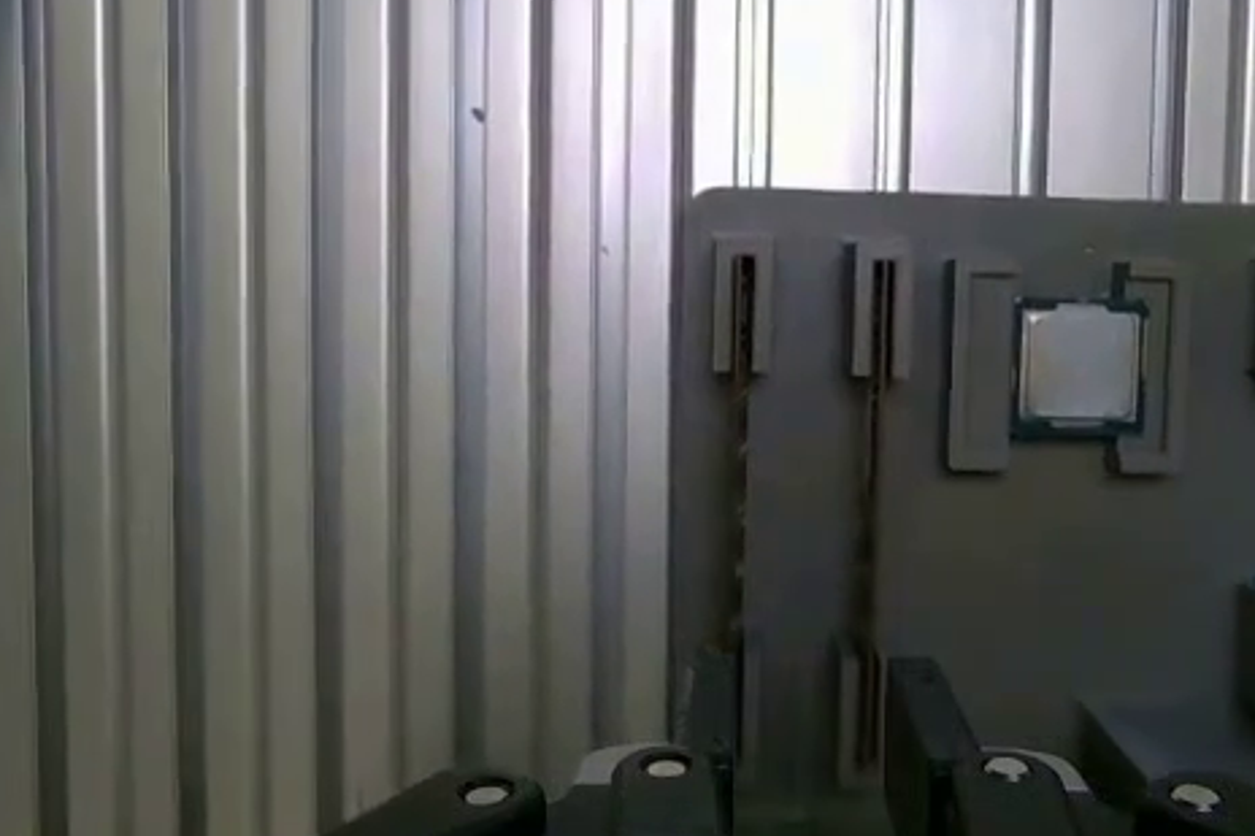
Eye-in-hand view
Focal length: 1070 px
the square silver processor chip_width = 3.3 centimetres.
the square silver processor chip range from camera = 28.4 centimetres.
